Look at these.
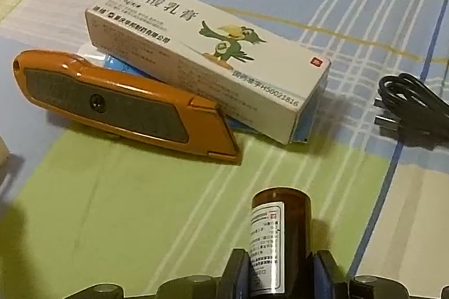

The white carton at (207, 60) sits 190mm from the camera.
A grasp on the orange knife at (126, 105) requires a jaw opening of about 32mm.
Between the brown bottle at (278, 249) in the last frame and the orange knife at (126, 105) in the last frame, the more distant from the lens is the orange knife.
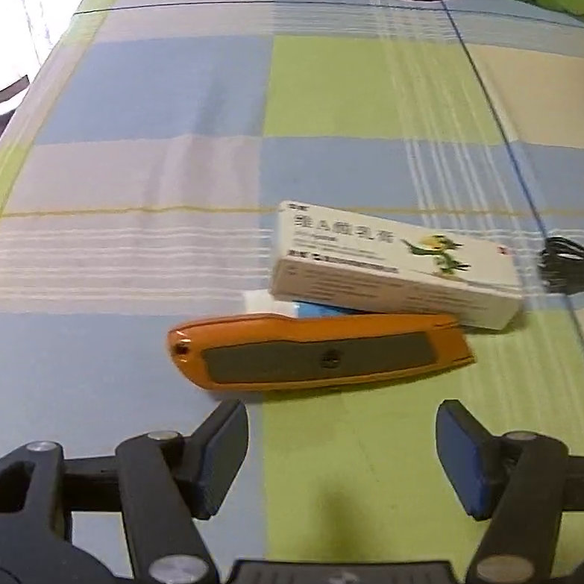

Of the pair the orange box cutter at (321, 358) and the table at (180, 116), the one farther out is the table.
